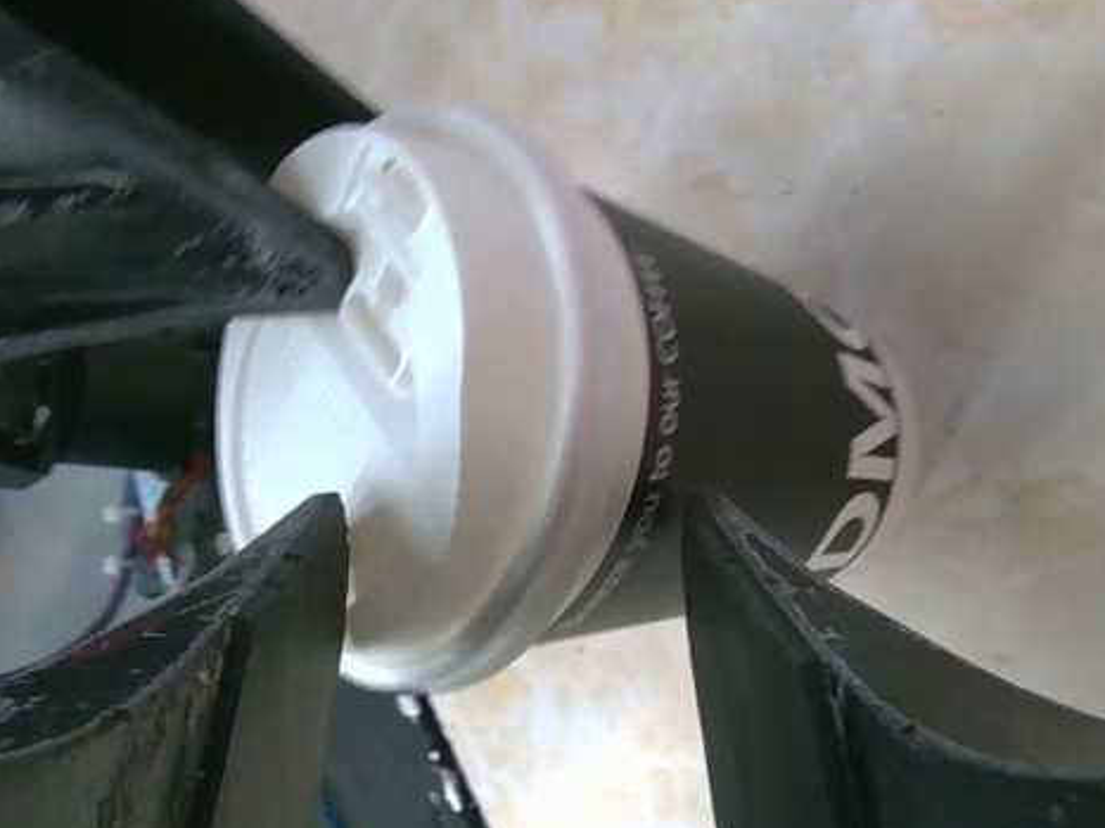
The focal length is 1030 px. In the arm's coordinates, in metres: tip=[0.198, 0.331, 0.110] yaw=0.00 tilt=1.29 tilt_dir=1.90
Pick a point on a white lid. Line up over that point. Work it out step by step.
White lid: pixel (444, 402)
Going straight down, the gripper lands at: (519, 513)
Offset right in the picture ≈ 0.009 m, ignoring height (the point only appears left of the landing spot because of the viewpoint)
Offset up in the picture ≈ 0.011 m
Picture right, in the arm's axes = (cos(yaw), sin(yaw)) = (cos(0.00), sin(0.00)) = (1.000, 0.000)
Picture up, in the arm's axes = (-sin(yaw), cos(yaw)) = (0.000, 1.000)
Move = offset right × picture right + offset up × picture up = 0.009 × (1.000, 0.000) + 0.011 × (0.000, 1.000) = (0.009, 0.011) m
Goal = tip + move = (0.198, 0.331) + (0.009, 0.011) = (0.207, 0.342) m
Length of the move = √(0.009² + 0.011²) = 0.014 m
Lined up before moving (within 0.02 m)? 0.014 < 0.02, so yes
